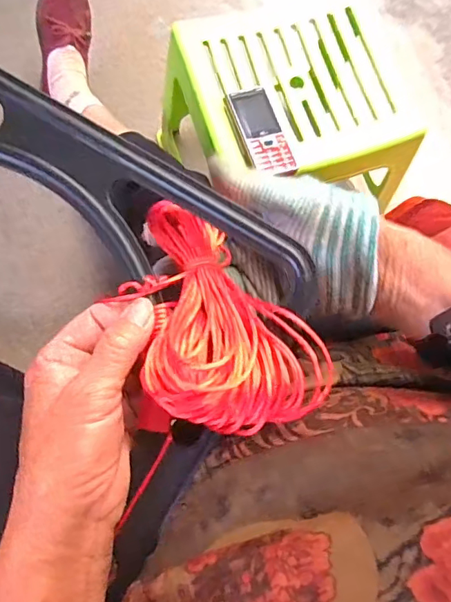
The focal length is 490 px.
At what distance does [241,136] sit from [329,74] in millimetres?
165

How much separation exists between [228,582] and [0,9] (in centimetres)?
109.5

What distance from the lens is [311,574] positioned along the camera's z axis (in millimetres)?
176

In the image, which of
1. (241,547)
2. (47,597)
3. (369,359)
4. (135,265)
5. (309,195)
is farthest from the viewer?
(369,359)

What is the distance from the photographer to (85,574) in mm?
236

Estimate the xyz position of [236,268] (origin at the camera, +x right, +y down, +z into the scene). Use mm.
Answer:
(7, -22, 340)

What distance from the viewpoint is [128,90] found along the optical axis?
3.101 feet

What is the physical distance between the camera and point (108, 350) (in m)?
0.244

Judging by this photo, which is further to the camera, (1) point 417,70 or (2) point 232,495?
(1) point 417,70

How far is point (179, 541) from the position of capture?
237 millimetres

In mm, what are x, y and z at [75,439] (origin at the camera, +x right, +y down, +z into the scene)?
(-71, 66, 226)

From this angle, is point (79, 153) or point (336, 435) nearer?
point (336, 435)

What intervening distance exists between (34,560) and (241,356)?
135 millimetres

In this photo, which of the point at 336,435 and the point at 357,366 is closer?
the point at 336,435

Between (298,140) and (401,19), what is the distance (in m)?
0.622

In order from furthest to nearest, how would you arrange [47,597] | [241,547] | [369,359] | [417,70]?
[417,70]
[369,359]
[47,597]
[241,547]

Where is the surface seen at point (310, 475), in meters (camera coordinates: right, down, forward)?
(0.040, 0.082, 0.227)

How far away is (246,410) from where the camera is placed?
0.241 meters

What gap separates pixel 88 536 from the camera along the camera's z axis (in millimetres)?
236

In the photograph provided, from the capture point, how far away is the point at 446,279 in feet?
1.042

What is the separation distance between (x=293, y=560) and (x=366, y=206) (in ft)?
0.664

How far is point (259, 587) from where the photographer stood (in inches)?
7.20

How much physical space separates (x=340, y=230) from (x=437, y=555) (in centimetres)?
18.8
